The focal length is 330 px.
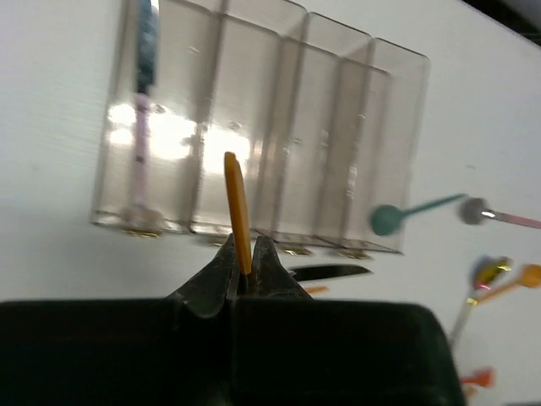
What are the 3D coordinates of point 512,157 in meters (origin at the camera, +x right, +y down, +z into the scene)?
(0.398, -0.077, 0.525)

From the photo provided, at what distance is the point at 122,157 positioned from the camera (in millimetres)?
323

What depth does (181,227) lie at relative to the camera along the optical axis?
0.349 meters

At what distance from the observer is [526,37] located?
515 mm

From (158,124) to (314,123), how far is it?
177 mm

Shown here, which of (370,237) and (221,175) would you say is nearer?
(221,175)

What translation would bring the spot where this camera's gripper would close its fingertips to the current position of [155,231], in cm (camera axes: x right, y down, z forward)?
(-10.2, 0.8, 17.6)

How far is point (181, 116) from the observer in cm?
33.9

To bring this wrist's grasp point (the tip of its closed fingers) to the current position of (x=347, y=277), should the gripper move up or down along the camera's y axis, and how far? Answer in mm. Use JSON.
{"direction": "down", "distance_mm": 76}

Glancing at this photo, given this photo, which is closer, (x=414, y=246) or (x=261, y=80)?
(x=261, y=80)

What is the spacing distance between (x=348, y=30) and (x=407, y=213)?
0.251 m

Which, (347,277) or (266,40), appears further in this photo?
(347,277)

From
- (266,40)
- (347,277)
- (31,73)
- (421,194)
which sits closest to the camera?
(31,73)

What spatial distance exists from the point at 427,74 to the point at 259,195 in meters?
0.292

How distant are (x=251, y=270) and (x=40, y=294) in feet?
0.981

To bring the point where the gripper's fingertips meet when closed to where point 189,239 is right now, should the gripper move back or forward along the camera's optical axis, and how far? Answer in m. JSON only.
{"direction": "forward", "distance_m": 0.204}

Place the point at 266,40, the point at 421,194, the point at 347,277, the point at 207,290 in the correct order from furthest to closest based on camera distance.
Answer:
1. the point at 421,194
2. the point at 347,277
3. the point at 266,40
4. the point at 207,290

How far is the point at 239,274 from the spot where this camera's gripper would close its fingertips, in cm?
5.2

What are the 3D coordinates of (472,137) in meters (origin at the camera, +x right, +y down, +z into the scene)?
(0.311, -0.102, 0.490)

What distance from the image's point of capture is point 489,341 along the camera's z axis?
541mm

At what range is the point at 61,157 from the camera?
1.000ft

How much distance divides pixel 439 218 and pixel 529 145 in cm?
22.4

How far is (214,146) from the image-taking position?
0.354 meters

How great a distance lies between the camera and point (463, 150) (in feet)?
1.592

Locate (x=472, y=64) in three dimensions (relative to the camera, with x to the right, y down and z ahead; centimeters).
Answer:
(30.2, -20.6, 47.7)

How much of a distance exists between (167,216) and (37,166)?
0.409 feet

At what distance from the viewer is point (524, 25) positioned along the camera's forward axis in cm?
52.2
